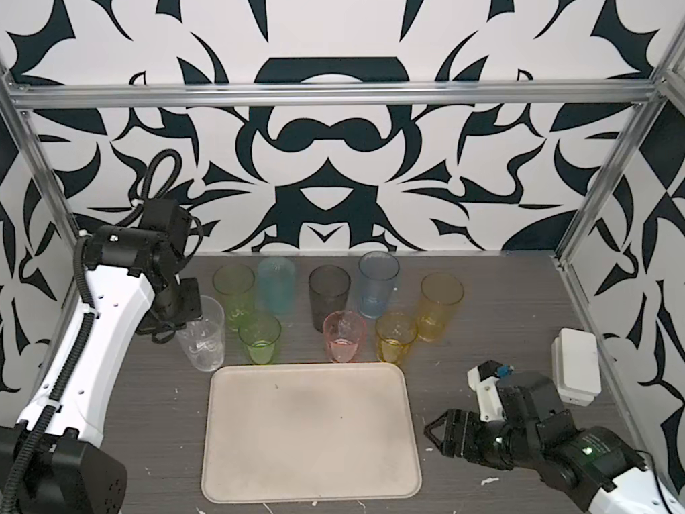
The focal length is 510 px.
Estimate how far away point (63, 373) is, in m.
0.472
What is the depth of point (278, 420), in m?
0.962
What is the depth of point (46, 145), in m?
1.055
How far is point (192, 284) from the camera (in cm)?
73.7
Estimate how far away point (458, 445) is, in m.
0.694
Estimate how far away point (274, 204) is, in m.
1.183
